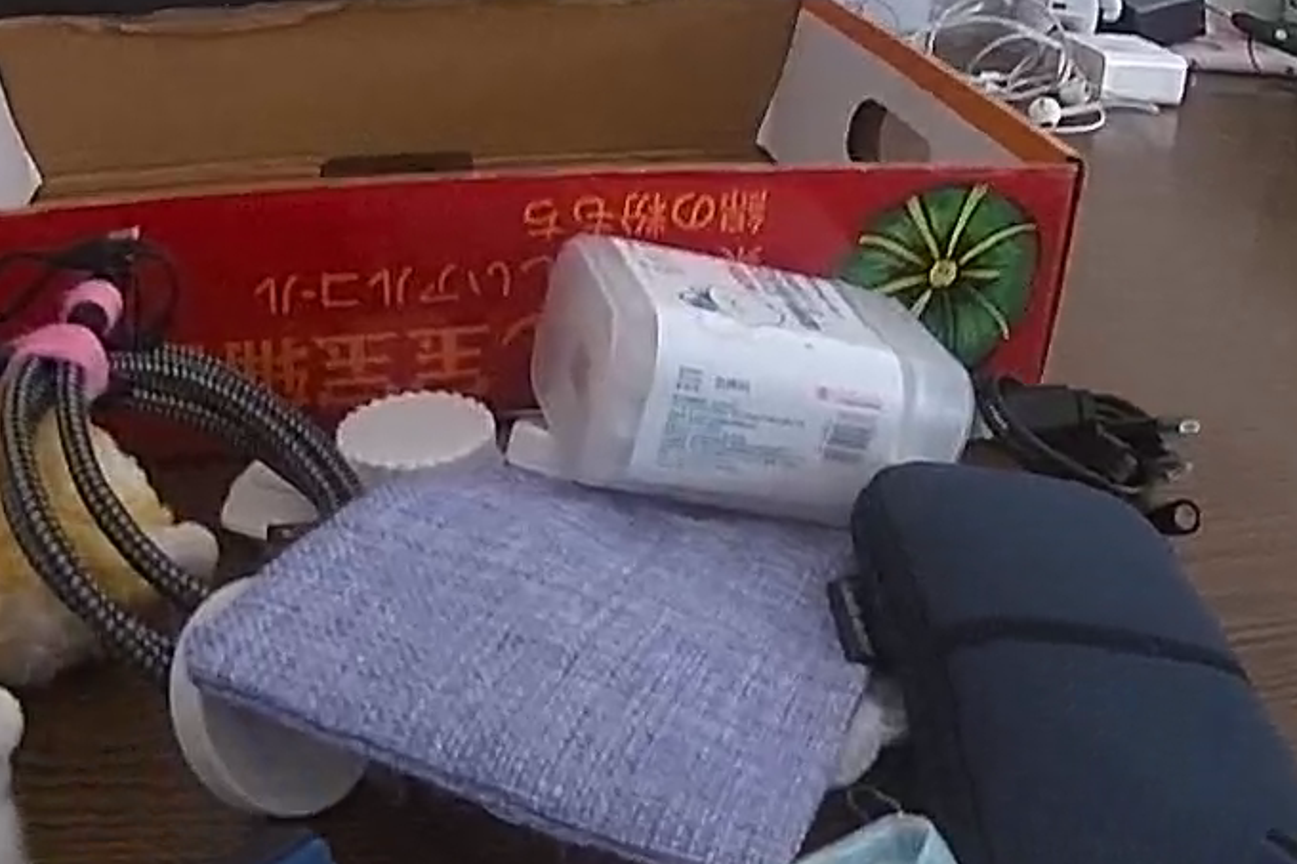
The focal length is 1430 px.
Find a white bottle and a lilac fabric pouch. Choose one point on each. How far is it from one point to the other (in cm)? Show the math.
White bottle: pixel (744, 380), depth ≈ 28.5 cm
Lilac fabric pouch: pixel (554, 664), depth ≈ 21.5 cm
Gap across the image ≈ 5.6 cm
Depth gap = 28.5 - 21.5 = 7.0 cm
Distance = √(gap across the image² + depth gap²) = √(5.6² + 7.0²) = 9.0 cm
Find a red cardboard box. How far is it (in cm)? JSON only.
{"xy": [418, 283], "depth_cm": 31.7}
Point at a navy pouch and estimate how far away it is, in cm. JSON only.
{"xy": [1069, 685], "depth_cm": 22.9}
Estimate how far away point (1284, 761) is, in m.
0.228
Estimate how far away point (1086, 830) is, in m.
0.201
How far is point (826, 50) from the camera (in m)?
0.515
